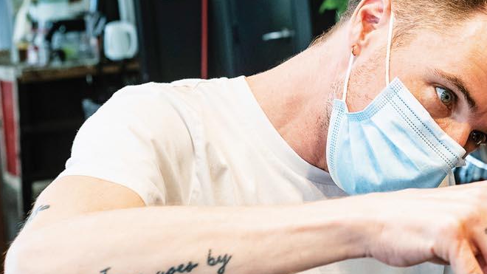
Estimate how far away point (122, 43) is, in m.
7.781
